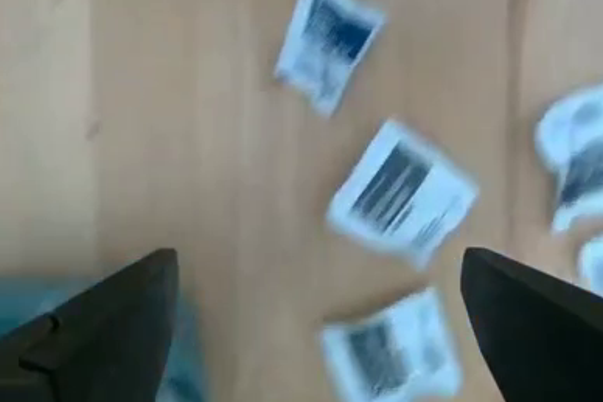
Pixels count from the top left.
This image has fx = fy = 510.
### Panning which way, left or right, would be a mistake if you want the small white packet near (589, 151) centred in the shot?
left

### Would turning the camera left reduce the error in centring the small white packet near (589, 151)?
no

